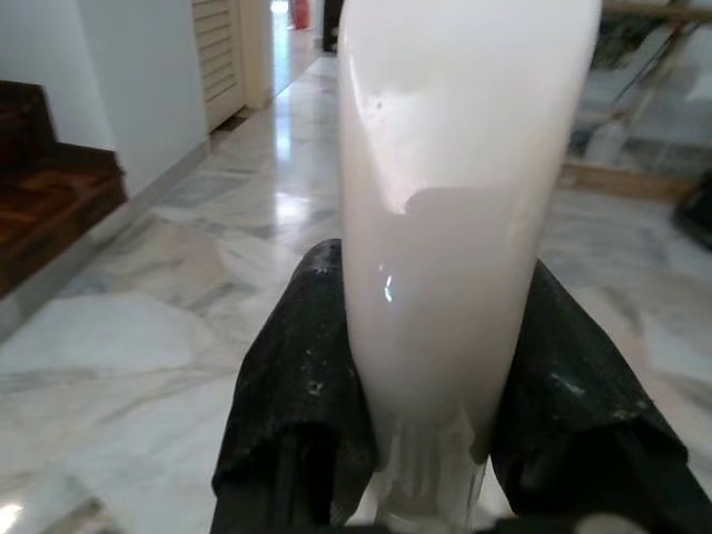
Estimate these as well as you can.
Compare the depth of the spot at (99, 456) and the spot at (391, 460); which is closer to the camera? The spot at (391, 460).
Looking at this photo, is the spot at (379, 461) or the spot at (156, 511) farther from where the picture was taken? The spot at (156, 511).
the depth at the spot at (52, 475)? 820 millimetres.
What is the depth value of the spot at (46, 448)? 847 millimetres.
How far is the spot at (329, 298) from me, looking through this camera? 63 millimetres.
